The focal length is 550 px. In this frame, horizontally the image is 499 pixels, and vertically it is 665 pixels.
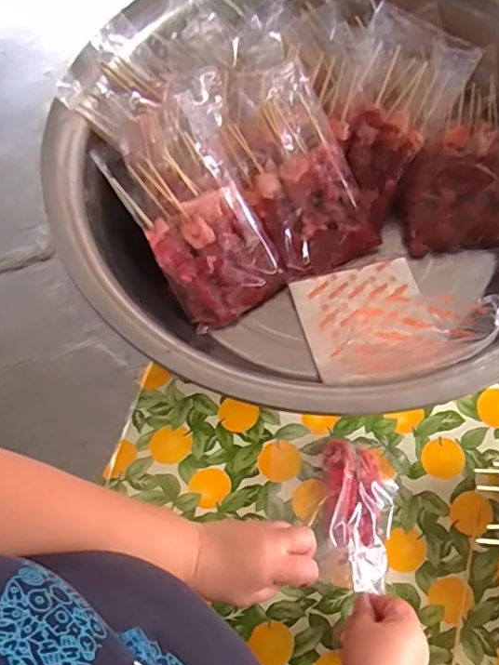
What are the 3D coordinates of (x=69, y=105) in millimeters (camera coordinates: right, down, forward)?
(-189, -237, 648)

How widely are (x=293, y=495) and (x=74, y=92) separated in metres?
0.493

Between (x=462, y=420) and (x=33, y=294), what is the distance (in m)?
1.224

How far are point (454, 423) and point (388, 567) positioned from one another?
0.182 metres

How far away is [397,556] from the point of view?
55.0 cm

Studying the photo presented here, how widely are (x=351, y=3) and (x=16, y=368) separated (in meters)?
1.126

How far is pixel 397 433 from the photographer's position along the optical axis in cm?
61.2

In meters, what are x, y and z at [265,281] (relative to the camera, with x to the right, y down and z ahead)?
(0.021, -0.059, 0.688)

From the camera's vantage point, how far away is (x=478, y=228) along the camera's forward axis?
0.694m

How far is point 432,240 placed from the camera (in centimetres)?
69.9

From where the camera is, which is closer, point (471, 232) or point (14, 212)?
point (471, 232)

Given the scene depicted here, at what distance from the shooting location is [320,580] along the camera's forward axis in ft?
1.777

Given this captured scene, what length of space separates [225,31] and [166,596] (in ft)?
2.187

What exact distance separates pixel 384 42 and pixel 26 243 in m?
1.150

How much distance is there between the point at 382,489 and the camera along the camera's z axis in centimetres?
57.5

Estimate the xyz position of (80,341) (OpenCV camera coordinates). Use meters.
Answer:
(-0.429, 0.031, 1.463)

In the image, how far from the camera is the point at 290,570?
476mm

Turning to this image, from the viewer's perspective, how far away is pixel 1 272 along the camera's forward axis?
61.34 inches

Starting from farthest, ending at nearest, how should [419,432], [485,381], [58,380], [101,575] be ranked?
[58,380]
[419,432]
[485,381]
[101,575]

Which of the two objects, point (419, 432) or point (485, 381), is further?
point (419, 432)

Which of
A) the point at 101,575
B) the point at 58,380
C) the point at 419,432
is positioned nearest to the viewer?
the point at 101,575

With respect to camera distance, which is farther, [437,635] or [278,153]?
[278,153]

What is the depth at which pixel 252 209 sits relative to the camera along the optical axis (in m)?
0.691
